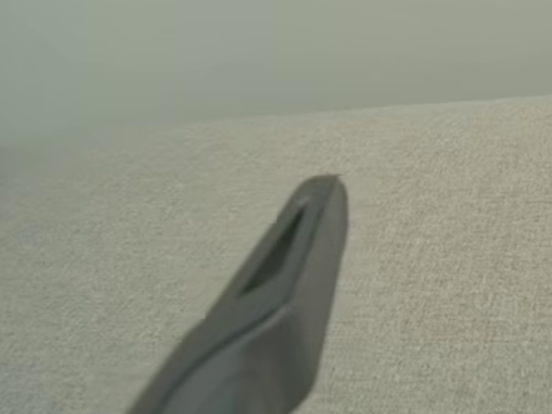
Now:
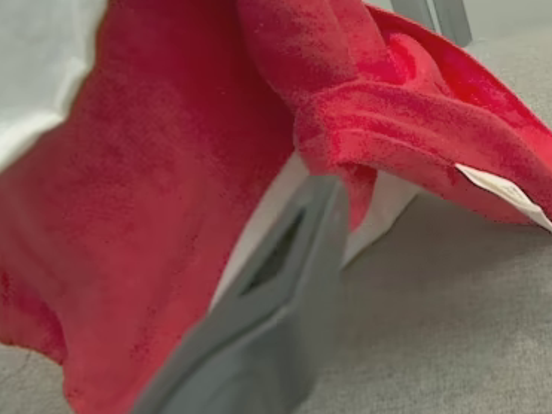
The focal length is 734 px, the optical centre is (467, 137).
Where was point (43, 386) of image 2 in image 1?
hidden
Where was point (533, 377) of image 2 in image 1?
out of view
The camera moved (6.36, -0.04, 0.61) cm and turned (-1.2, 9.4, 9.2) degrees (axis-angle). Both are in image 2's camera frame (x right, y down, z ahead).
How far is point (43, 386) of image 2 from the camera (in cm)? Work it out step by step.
Same point in image 1: hidden, so can't triangulate
Estimated depth ≈ 28.4 cm
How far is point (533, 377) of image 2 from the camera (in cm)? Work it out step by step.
Same point in image 1: out of view, so can't triangulate
Estimated depth ≈ 23.7 cm
